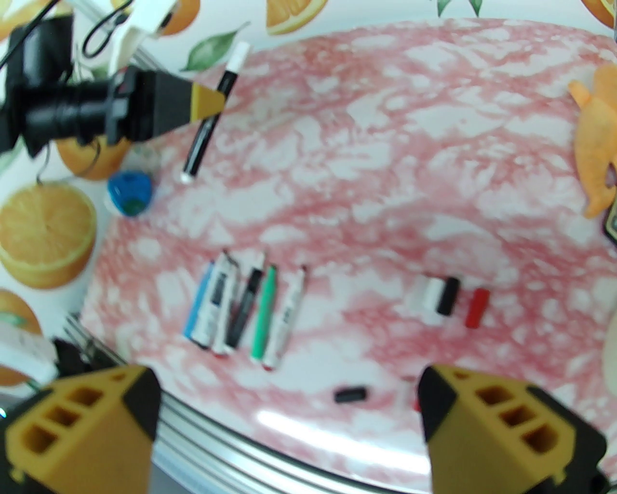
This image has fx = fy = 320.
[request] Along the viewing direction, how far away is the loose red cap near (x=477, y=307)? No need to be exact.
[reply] 26 cm
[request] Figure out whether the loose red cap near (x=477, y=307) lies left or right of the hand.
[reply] right
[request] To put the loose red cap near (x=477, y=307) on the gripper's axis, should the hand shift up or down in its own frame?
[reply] down
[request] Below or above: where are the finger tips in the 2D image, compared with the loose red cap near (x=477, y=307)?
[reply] below
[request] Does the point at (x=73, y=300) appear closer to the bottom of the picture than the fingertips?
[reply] no
